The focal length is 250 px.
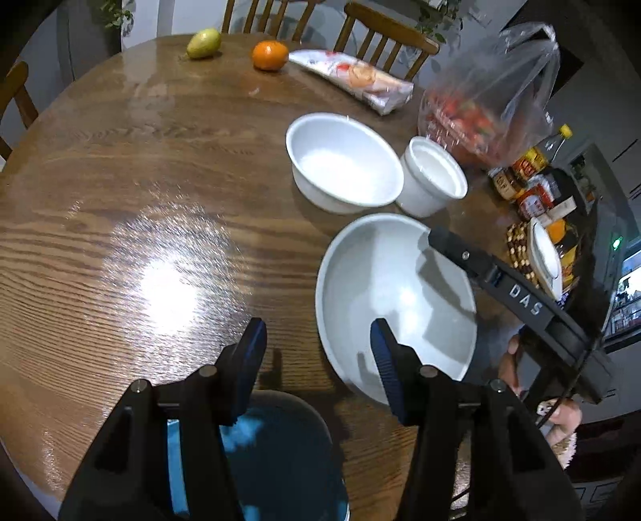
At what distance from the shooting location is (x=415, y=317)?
20.0 centimetres

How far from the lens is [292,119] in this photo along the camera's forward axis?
0.889ft

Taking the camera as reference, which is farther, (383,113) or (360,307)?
(383,113)

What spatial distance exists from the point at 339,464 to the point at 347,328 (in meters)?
0.115

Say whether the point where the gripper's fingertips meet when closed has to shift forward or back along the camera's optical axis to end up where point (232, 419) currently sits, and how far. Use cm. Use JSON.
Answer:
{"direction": "back", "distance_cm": 6.6}

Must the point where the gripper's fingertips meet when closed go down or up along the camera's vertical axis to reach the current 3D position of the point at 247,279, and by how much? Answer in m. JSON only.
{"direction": "up", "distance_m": 0.021}

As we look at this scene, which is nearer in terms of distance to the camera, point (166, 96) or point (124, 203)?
point (124, 203)

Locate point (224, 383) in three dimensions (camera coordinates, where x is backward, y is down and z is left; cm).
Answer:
(-7.5, 4.3, 3.5)

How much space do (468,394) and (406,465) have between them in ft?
0.559

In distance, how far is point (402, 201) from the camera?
0.839 feet

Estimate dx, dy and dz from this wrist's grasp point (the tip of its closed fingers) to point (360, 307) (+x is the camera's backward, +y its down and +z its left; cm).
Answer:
(-6.4, 0.2, -3.1)

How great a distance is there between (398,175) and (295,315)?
0.157 meters

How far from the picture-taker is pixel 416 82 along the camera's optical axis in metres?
1.144

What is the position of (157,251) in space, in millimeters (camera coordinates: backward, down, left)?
(-162, -8, 130)

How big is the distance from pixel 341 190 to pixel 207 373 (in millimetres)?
211

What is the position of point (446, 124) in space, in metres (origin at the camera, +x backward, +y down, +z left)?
(-0.310, -0.220, -0.198)

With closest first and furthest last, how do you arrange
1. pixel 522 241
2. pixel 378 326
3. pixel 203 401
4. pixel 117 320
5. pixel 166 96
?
pixel 203 401 → pixel 378 326 → pixel 117 320 → pixel 166 96 → pixel 522 241

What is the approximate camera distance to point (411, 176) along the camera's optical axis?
225mm

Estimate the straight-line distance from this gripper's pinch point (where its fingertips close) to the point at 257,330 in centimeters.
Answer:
3.7

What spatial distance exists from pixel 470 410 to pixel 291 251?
0.171 metres

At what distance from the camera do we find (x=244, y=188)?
210 mm

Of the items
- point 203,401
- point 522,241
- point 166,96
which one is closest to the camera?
point 203,401

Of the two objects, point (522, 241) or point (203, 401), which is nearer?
point (203, 401)

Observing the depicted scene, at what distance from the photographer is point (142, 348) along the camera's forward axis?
133 mm

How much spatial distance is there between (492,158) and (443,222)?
0.603ft

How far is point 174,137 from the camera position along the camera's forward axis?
20.5 cm

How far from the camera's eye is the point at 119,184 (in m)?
0.166
